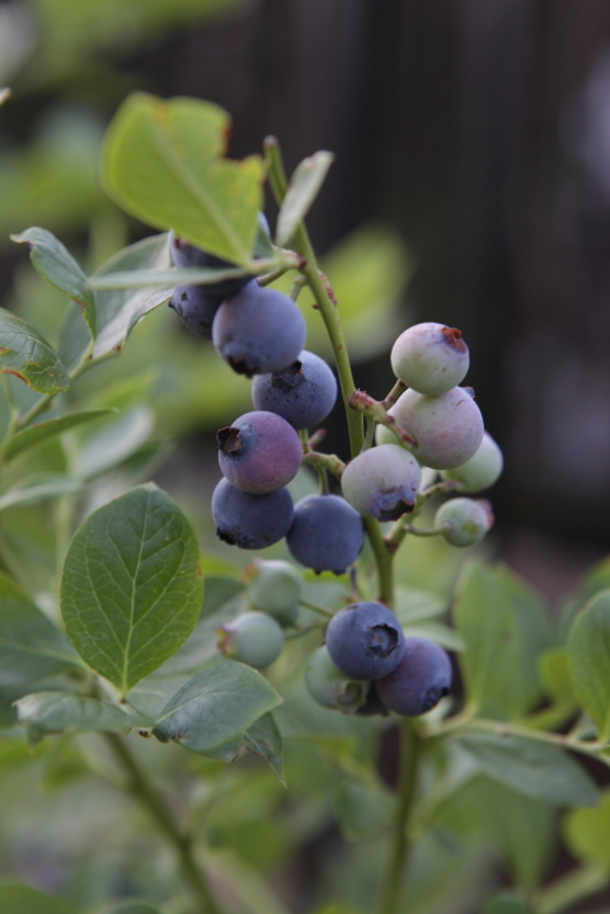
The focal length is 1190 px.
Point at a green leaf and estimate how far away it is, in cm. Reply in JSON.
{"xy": [132, 585], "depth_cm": 19.6}
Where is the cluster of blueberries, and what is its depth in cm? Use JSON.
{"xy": [365, 483], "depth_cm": 18.3}
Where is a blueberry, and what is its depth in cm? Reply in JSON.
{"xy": [258, 330], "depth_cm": 16.9}
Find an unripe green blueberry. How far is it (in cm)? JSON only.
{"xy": [441, 427], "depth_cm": 18.6}
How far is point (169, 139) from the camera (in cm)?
15.2
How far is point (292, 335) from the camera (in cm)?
17.1
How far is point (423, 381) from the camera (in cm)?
18.3
